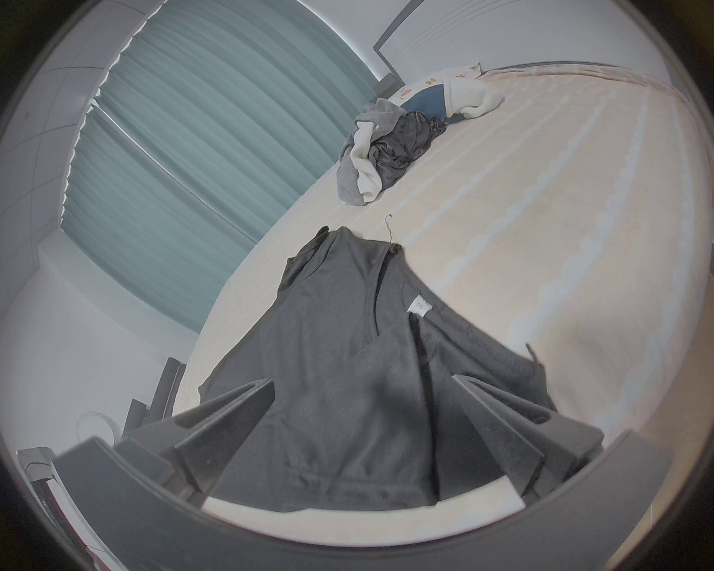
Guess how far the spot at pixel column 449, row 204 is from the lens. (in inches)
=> Approximately 8.1in.
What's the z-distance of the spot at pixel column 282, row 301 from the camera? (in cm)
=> The depth is 35.2cm.
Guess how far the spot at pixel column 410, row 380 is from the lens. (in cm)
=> Estimated at 12.1cm.
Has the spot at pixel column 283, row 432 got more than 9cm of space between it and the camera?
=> Yes.
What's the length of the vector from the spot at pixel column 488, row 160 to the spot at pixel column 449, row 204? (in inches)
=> That's roughly 3.9in.
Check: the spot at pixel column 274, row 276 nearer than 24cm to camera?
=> No.
